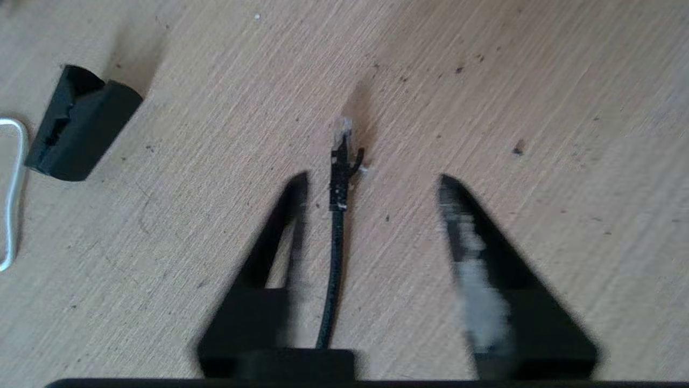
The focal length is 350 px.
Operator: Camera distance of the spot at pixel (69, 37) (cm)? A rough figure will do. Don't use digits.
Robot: nineteen centimetres
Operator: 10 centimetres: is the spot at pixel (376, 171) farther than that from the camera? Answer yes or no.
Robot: yes
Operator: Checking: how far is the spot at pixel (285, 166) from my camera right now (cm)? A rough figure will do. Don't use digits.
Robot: seventeen centimetres
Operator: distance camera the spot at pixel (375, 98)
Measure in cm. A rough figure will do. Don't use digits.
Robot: seventeen centimetres
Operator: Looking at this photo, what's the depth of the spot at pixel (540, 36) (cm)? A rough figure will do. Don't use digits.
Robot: sixteen centimetres
